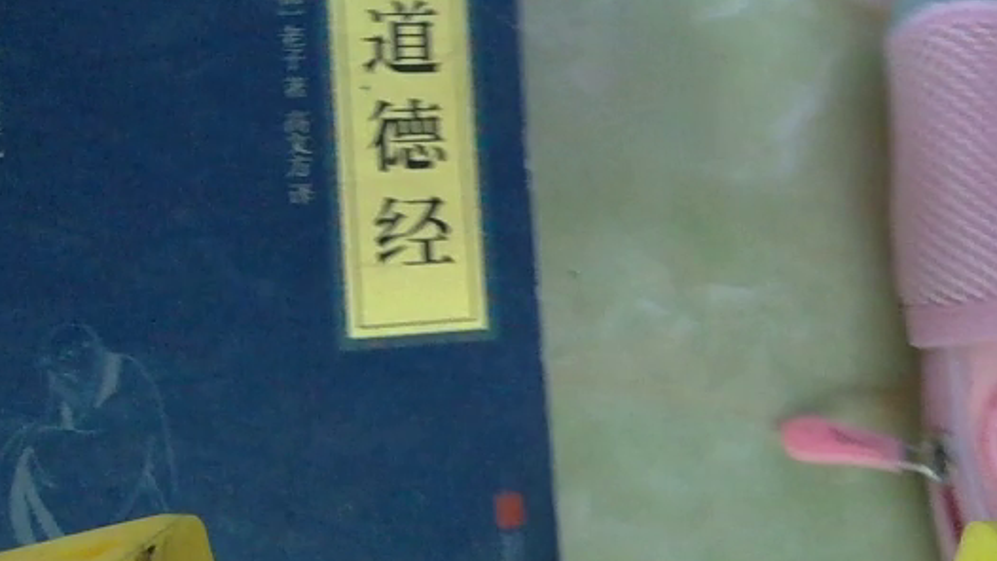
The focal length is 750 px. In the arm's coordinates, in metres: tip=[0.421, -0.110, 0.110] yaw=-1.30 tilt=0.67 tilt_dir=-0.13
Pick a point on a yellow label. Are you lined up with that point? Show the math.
Yellow label: pixel (406, 137)
Spot straight below the gripper: (482, 442)
Error right in the image ≈ -0.018 m
Error up in the image ≈ 0.068 m
Image right, in the arm's axes = (cos(yaw), sin(yaw)) = (cos(-1.30), sin(-1.30)) = (0.267, -0.964)
Image up, in the arm's axes = (-sin(yaw), cos(yaw)) = (0.964, 0.267)
Move = error right × image right + error up × image up = -0.018 × (0.267, -0.964) + 0.068 × (0.964, 0.267) = (0.061, 0.036) m
Goal = tip + move = (0.421, -0.110) + (0.061, 0.036) = (0.482, -0.074) m
Distance to move = √(0.061² + 0.036²) = 0.071 m
Lined up (within 0.02 m)? 0.071 ≥ 0.02, so no
